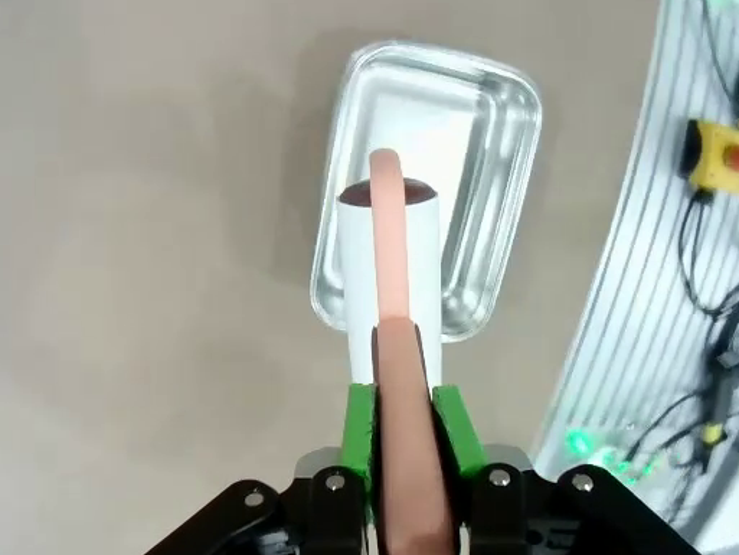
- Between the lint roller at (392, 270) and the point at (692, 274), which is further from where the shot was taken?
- the point at (692, 274)
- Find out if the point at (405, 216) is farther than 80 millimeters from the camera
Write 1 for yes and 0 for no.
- 1
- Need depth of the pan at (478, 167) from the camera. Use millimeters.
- 375 millimeters
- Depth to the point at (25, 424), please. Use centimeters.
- 39.5 centimeters
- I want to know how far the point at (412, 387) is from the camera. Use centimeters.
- 15.2 centimeters
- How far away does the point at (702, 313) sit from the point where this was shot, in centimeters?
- 64.5 centimeters
